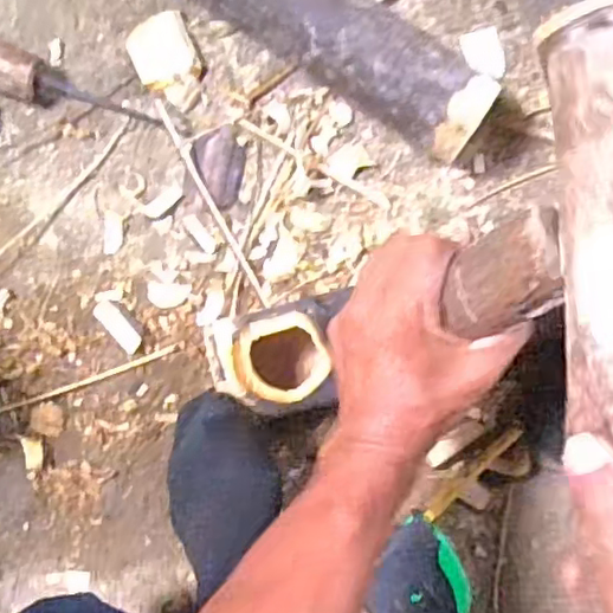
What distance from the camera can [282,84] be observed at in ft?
1.965

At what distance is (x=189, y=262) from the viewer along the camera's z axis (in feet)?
1.926

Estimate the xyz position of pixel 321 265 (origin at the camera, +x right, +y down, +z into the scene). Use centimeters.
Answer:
(1.1, -3.3, 58.7)

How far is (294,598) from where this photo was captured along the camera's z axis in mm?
344

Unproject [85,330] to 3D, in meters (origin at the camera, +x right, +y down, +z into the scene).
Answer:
(-0.182, 0.020, 0.580)

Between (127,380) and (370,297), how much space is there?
251 millimetres

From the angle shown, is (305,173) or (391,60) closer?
(391,60)

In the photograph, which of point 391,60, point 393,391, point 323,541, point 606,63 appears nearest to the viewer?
point 606,63

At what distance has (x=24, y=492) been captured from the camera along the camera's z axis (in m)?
0.573

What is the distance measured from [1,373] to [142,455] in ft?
0.442

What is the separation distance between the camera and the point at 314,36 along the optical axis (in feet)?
1.743

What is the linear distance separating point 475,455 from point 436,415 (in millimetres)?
172

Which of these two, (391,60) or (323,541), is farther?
(391,60)

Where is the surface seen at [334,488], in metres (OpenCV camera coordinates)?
(0.014, 0.097, 0.391)

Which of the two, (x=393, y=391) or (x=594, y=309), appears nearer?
(x=594, y=309)

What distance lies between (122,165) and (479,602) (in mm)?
445

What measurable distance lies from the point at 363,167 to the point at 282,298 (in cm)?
12.5

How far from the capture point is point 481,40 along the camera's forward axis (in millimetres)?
598

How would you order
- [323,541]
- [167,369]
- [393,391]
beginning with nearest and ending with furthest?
[323,541]
[393,391]
[167,369]

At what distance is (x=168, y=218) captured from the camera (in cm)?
58.6

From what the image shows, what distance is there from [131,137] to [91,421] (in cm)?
23.8

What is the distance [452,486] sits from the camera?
0.562 metres

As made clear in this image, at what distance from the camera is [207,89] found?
0.594 metres
